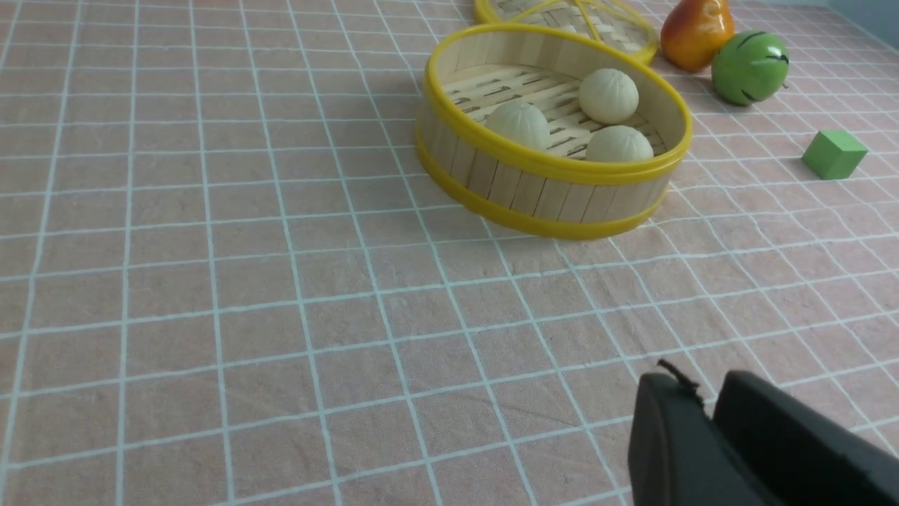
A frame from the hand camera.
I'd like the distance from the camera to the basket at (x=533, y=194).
467 mm
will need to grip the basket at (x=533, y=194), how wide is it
201 mm
